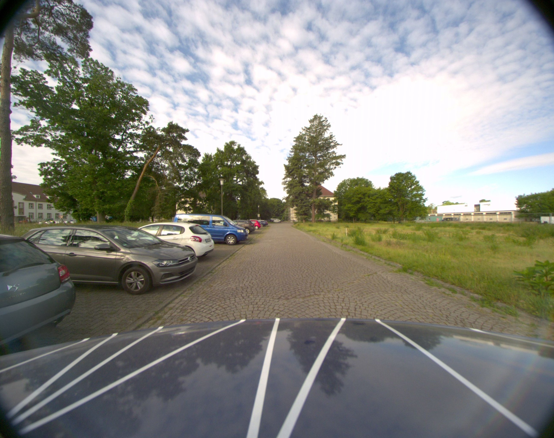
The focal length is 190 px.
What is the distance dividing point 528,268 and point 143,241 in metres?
11.9

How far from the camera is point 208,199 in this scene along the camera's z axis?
50.7 metres

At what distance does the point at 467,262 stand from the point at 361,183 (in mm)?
68051

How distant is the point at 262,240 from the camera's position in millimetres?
15548

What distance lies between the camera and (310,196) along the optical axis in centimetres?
5677

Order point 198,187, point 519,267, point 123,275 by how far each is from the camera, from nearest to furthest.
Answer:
point 123,275, point 519,267, point 198,187

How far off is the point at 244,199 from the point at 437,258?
5799 centimetres

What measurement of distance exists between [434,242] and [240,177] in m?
53.4

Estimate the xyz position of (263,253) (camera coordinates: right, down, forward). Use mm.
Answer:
(-729, 1599, 9493)

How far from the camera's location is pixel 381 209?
45.4 m

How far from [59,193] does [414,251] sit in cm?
7094

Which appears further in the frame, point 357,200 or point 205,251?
point 357,200

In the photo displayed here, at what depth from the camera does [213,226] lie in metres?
12.8

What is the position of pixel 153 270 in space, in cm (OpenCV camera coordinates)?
(-263, 103, 411)

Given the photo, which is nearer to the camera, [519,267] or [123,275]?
[123,275]

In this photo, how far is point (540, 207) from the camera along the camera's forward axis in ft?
258

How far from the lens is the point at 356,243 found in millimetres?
10272

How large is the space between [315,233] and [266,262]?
47.2 feet

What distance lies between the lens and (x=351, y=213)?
57387mm

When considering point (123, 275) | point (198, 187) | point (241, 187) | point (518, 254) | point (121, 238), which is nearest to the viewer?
point (123, 275)

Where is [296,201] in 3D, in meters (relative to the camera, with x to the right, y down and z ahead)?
(5.28, -5.49, 54.91)

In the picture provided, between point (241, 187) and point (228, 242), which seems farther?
point (241, 187)

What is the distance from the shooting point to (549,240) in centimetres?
1205
